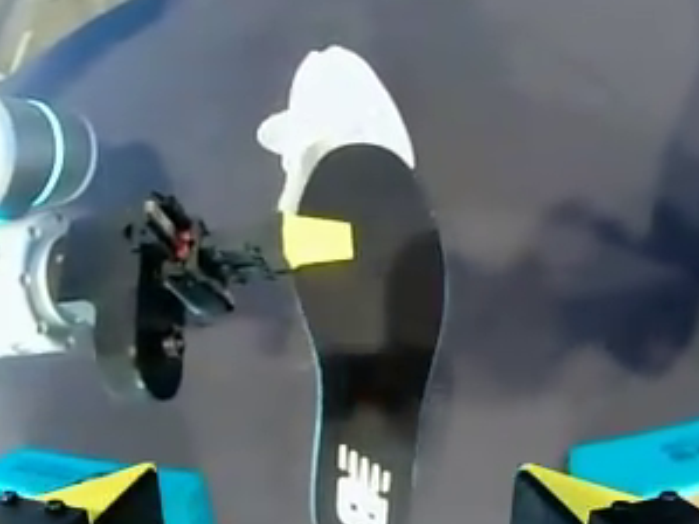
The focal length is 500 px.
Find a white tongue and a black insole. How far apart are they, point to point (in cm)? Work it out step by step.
White tongue: at (340, 106), depth ≈ 40.4 cm
Black insole: at (372, 309), depth ≈ 27.1 cm
Difference across the image ≈ 16.8 cm
Depth difference = 40.4 - 27.1 = 13.3 cm
Straight-line distance = sqrt(difference across the image^2 + depth difference^2) = sqrt(16.8^2 + 13.3^2) = 21.4 cm
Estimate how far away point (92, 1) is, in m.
1.598
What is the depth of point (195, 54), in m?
0.542
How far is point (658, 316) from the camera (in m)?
0.398
